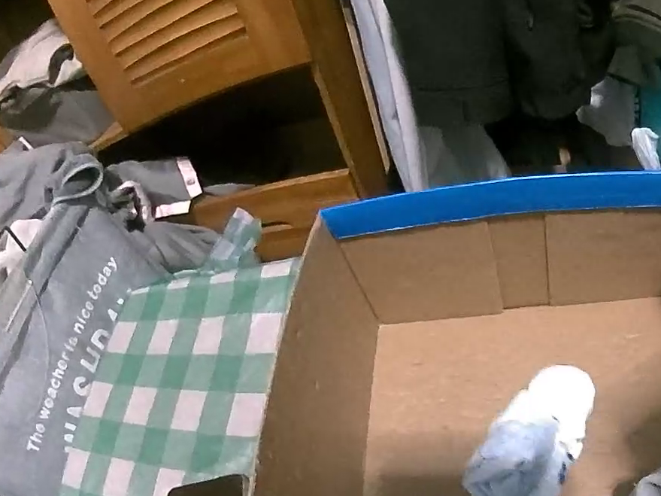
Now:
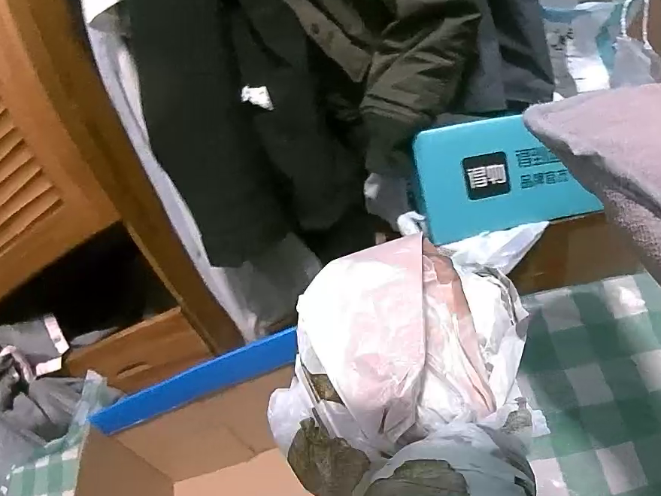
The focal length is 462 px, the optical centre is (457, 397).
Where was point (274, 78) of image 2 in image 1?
out of view
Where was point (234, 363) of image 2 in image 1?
[563, 187]
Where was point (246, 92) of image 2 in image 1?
out of view
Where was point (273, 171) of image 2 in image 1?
[511, 48]
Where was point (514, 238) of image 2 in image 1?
out of view
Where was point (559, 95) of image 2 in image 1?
out of view
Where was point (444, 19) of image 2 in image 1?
out of view
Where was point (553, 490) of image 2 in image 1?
out of view
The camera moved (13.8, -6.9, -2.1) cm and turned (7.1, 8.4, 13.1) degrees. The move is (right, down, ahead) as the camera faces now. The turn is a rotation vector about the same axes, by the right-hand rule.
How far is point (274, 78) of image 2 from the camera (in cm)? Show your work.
Same point in image 1: out of view, so can't triangulate
Depth ≈ 40.5 cm
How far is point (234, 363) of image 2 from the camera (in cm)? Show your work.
Same point in image 1: (563, 187)
Lens distortion: too large to triangulate
Depth ≈ 26.3 cm
